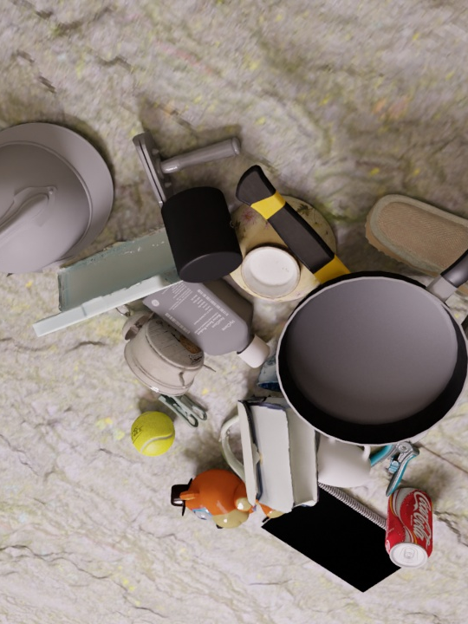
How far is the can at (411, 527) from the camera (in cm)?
112.6
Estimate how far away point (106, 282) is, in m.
0.960
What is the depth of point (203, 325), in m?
1.015
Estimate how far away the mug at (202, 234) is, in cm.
95.1
